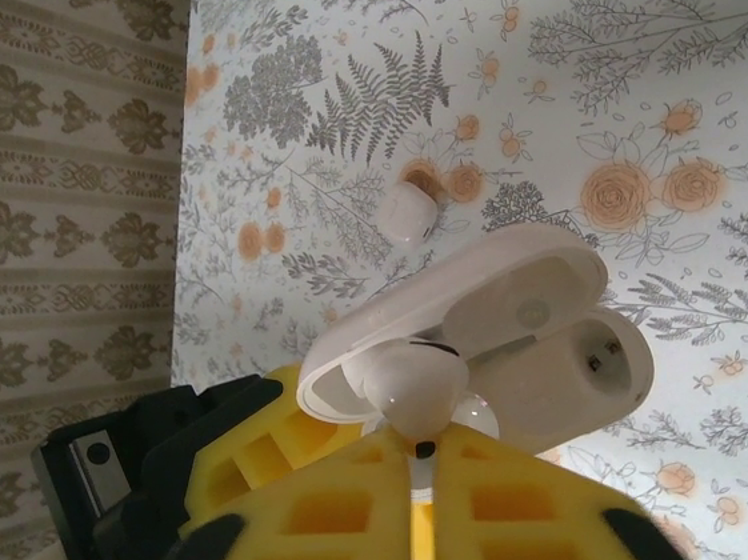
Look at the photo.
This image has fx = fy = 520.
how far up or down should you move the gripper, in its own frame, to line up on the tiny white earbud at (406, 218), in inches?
2.5 inches down
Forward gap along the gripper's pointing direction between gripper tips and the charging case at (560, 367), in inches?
about 0.4 inches
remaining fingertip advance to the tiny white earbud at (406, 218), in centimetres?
about 28.5 centimetres
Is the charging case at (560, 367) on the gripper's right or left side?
right
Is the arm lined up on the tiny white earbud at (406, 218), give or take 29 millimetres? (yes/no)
no
